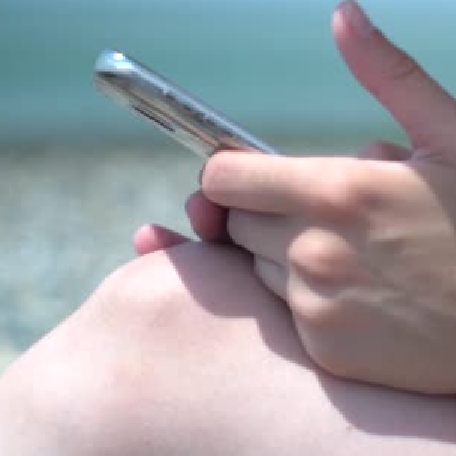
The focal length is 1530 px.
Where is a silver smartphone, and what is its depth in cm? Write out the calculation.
Location: (170, 107)
Edges: (95, 63), (277, 152)
Size in pixels = sqrt((277 - 95)^2 + (152 - 63)^2) = 203 px
Physical size ≈ 6.9 cm
Distance = focal length * physical size / size in pixels = 1530 * 6.9 / 203 = 52.0 cm
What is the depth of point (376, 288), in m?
0.495
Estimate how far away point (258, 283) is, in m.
0.532
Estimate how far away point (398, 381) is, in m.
0.503
